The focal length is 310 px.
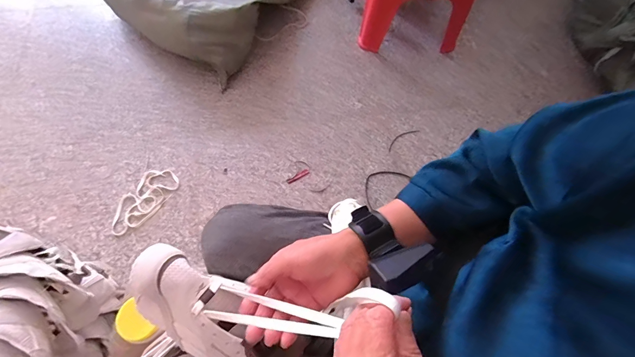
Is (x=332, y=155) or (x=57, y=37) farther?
(x=57, y=37)

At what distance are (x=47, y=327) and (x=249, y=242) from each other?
406mm

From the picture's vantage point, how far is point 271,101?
41.10 inches

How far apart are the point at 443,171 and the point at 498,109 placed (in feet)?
2.957

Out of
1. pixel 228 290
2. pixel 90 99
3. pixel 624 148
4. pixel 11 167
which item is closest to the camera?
pixel 624 148

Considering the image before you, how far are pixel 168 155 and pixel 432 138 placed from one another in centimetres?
82.3

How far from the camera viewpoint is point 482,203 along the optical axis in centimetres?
31.9

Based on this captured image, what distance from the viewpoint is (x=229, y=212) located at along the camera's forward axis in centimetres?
42.4

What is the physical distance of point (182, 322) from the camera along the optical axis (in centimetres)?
35.0

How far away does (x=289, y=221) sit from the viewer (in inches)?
16.86

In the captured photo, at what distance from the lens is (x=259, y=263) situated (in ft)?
1.309

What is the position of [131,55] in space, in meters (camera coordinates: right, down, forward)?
(-0.648, -0.429, 1.099)

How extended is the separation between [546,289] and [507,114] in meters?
0.975

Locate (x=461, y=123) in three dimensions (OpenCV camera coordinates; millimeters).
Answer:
(477, -183, 1046)

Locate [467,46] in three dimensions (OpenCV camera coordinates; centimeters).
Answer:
(54.3, -47.8, 113.9)

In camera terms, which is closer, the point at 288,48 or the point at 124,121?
the point at 124,121

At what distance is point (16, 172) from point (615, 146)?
1.278 meters

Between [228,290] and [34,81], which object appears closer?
[228,290]

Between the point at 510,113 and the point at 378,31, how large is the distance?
52.9 cm

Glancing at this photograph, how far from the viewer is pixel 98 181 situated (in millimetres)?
914

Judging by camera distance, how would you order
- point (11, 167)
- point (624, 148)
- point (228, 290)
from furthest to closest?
point (11, 167) → point (228, 290) → point (624, 148)

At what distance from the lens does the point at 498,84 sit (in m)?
1.104

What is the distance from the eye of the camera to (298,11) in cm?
120.6
